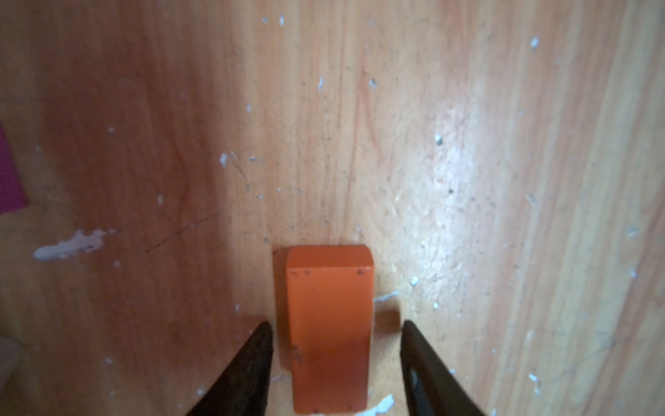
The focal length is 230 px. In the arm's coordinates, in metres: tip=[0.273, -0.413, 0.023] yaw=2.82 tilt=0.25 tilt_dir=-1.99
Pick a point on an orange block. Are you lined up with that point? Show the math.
Orange block: pixel (329, 288)
Going straight down, the gripper lands at: (336, 332)
Gap right in the image ≈ -0.003 m
Gap up in the image ≈ 0.026 m
Image right, in the arm's axes = (cos(yaw), sin(yaw)) = (cos(2.82), sin(2.82)) = (-0.949, 0.316)
Image up, in the arm's axes = (-sin(yaw), cos(yaw)) = (-0.316, -0.949)
Move = gap right * image right + gap up * image up = -0.003 * (-0.949, 0.316) + 0.026 * (-0.316, -0.949) = (-0.005, -0.026) m
New position = tip + move = (0.273, -0.413) + (-0.005, -0.026) = (0.268, -0.439) m
Length of the move = sqrt((-0.005)^2 + (-0.026)^2) = 0.026 m
Lined up (within 0.02 m)? 0.026 >= 0.02, so no
